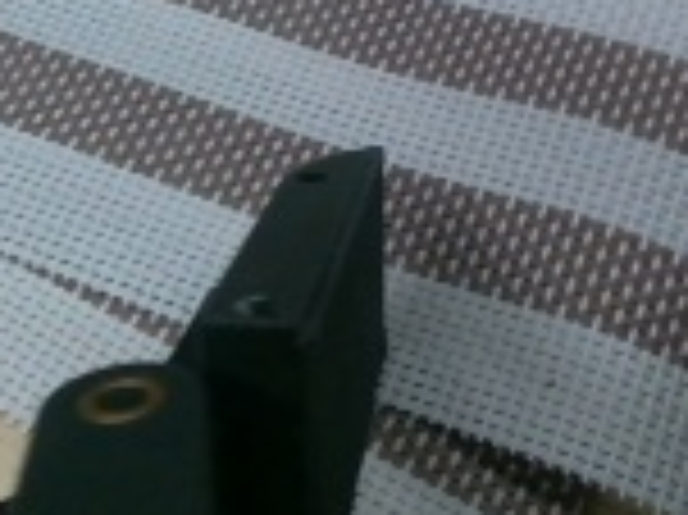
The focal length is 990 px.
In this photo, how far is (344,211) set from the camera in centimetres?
8.1

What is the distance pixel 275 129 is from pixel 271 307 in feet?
0.156

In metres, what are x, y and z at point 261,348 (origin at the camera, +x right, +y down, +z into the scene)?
(-0.005, 0.006, 0.065)

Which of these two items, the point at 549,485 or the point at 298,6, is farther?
the point at 298,6

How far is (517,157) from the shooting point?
105mm

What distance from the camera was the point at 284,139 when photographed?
111mm

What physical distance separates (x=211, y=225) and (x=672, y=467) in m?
0.053

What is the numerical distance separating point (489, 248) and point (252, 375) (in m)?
0.043

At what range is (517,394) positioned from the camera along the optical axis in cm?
9.7

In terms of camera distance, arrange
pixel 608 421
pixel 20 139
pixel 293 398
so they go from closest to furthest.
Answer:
1. pixel 293 398
2. pixel 608 421
3. pixel 20 139

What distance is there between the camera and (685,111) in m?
0.103

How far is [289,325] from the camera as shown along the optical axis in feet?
0.212

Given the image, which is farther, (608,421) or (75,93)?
(75,93)

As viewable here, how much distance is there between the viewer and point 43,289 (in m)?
0.109

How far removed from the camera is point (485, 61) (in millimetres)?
110

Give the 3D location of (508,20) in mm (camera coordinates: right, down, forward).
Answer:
(19, -28, 112)

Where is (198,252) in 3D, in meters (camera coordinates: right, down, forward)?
(-0.015, -0.001, 0.108)

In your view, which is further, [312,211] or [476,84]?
[476,84]

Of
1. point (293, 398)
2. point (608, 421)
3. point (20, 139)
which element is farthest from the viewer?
point (20, 139)

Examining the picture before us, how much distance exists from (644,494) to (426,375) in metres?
0.024

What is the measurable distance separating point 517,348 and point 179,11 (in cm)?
5.8

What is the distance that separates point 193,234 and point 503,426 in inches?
1.51

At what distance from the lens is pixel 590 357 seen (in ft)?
0.316
